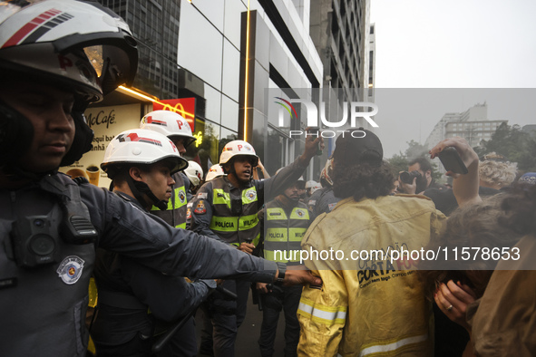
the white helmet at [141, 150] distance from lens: 1.63 m
